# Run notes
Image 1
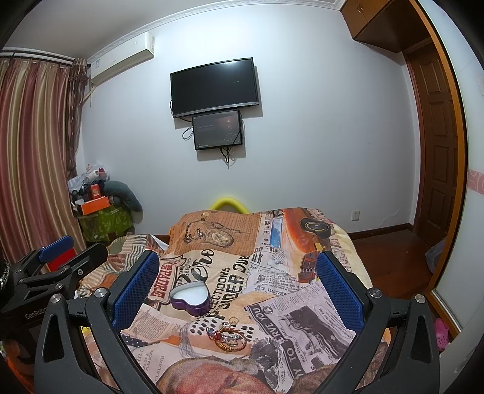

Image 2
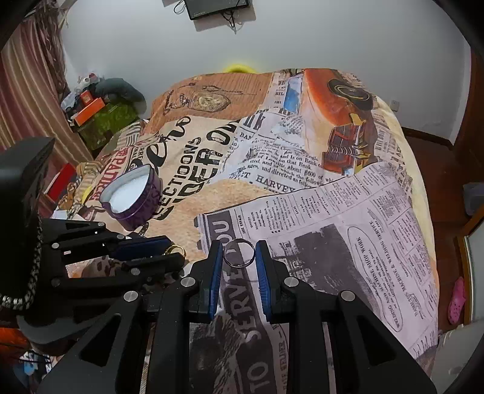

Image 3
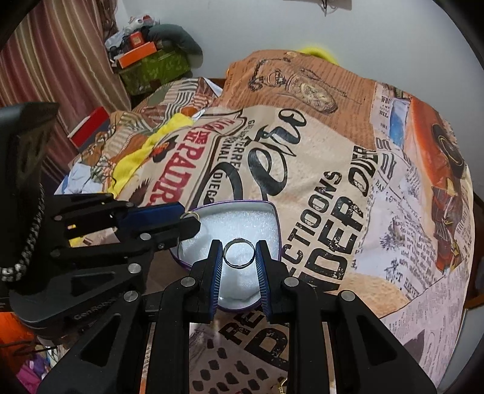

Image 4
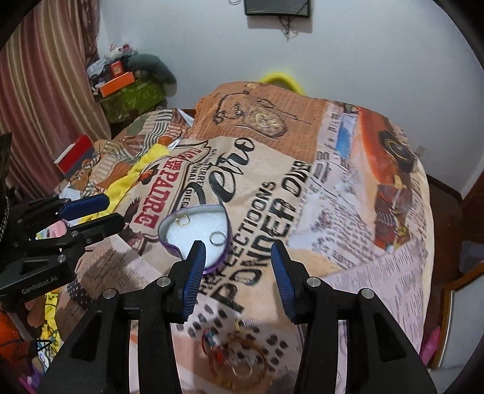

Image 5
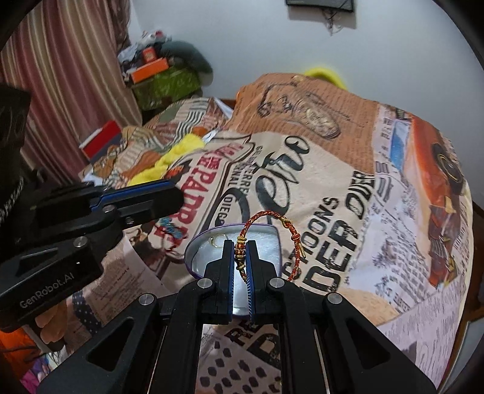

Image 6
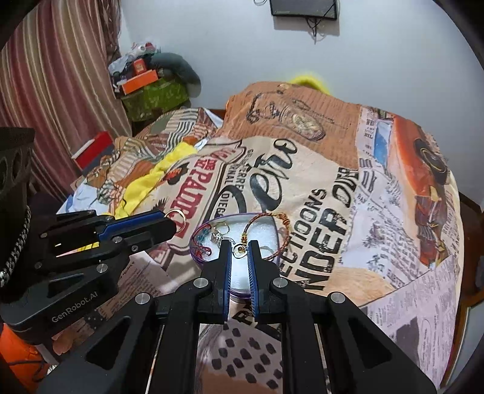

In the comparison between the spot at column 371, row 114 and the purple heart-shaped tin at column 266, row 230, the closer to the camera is the purple heart-shaped tin at column 266, row 230.
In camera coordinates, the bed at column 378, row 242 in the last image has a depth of 19cm.
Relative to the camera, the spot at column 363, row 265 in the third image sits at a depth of 14cm.
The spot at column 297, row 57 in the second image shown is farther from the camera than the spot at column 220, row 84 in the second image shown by 35cm.
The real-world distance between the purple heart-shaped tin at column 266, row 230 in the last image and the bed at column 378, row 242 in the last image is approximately 15cm.
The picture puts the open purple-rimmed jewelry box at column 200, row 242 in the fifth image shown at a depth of 20cm.
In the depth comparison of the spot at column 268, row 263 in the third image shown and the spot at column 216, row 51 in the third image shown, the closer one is the spot at column 268, row 263 in the third image shown.
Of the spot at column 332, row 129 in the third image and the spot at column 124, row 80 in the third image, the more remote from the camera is the spot at column 124, row 80 in the third image.
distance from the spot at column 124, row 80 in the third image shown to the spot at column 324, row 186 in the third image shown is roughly 170cm
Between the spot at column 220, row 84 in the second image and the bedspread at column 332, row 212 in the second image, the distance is 59cm.
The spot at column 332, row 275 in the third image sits 15cm from the camera.
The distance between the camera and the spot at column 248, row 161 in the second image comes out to 24cm.
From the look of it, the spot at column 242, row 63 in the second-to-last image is 112cm from the camera.
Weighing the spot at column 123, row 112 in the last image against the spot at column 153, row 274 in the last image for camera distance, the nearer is the spot at column 153, row 274 in the last image.
